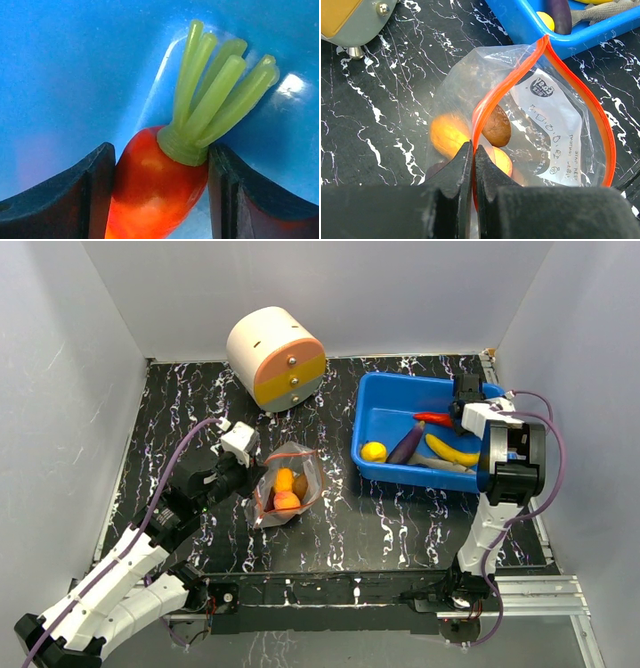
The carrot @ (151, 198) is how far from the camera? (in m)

Approx. 0.133 metres

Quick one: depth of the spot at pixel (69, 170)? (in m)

Approx. 0.110 metres

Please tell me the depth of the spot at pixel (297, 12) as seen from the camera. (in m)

Approx. 0.117 metres

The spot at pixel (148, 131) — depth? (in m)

Approx. 0.144 metres

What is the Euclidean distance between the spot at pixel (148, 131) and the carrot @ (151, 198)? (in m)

Approx. 0.029 metres

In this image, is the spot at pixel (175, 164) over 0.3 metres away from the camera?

Nope

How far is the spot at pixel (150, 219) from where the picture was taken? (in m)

Approx. 0.137 metres

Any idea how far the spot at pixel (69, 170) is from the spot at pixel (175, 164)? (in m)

Approx. 0.044 metres

